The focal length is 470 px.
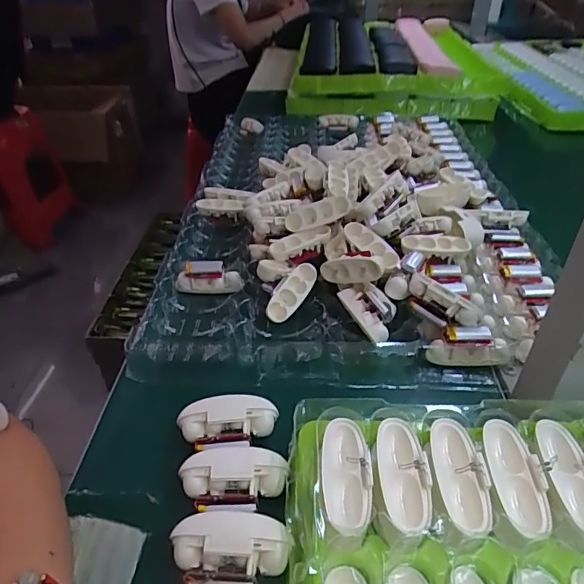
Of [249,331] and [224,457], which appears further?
[249,331]

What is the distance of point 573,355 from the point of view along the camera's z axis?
10.93 inches

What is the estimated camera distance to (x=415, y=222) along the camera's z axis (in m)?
0.469

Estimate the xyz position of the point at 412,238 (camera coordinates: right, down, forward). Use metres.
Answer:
(0.114, -0.050, 0.450)

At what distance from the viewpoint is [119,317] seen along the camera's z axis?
1249 mm

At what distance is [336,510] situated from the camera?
25.3cm

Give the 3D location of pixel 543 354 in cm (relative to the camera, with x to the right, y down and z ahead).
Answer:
(15.9, 4.0, 30.1)

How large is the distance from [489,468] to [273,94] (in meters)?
0.992

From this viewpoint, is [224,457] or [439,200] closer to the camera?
[224,457]

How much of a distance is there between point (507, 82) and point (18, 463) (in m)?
0.931

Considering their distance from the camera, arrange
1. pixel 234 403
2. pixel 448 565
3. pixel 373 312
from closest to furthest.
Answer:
pixel 448 565 → pixel 234 403 → pixel 373 312

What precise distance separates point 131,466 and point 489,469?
220mm

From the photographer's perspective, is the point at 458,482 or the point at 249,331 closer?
the point at 458,482

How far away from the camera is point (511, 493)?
0.843 ft

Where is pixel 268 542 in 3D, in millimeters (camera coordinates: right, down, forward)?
(-12, 133, 251)

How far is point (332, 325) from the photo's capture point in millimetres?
389

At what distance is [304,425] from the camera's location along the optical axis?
29.2cm

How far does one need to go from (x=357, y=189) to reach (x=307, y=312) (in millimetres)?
172

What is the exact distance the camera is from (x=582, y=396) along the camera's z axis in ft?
0.948

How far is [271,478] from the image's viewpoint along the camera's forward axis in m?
0.284

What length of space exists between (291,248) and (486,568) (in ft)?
0.945

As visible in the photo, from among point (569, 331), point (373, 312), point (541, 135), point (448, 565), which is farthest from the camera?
point (541, 135)

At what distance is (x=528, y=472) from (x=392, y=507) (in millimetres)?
80
